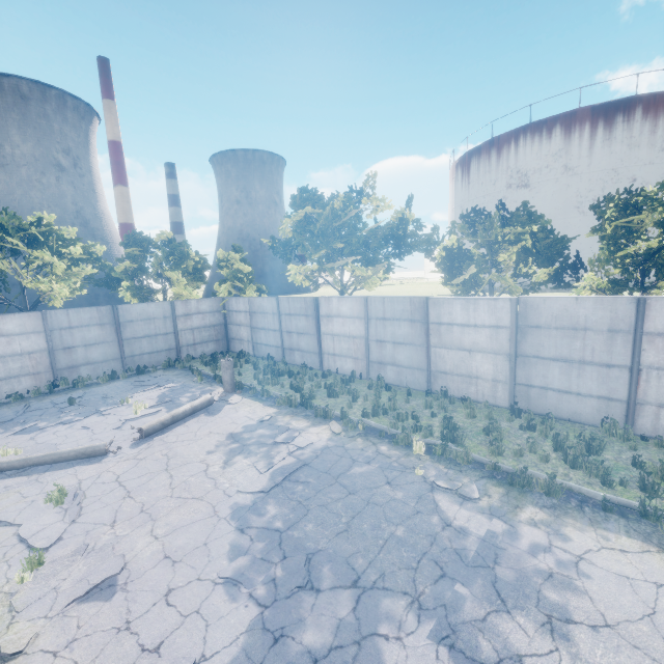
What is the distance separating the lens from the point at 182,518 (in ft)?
21.8

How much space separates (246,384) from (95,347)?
342 inches

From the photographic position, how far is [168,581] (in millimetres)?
5234

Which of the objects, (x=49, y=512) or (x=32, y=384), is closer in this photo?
(x=49, y=512)

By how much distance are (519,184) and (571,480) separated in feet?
234

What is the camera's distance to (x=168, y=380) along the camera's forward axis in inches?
642

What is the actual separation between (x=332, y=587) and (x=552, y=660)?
9.23ft

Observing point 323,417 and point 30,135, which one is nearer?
point 323,417

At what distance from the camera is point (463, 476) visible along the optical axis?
7547mm

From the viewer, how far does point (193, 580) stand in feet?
17.2

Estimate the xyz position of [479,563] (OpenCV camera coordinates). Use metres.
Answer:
(2.35, 3.69, 5.28)

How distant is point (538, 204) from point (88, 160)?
9348 centimetres

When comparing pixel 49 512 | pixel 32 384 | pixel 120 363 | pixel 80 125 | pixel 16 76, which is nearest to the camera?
pixel 49 512

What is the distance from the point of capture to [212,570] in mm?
5406

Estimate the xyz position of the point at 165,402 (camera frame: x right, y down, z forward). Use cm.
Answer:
(-653, 275, 1302)

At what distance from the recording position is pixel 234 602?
484 cm

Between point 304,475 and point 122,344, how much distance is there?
48.4 ft

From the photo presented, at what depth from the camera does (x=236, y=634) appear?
440cm

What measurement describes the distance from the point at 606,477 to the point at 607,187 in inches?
2707

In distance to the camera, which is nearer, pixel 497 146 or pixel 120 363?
pixel 120 363

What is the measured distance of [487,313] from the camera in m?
10.9

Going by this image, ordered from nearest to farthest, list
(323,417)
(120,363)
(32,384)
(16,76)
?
1. (323,417)
2. (32,384)
3. (120,363)
4. (16,76)

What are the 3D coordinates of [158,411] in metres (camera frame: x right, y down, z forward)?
(-6.43, 2.94, 12.28)
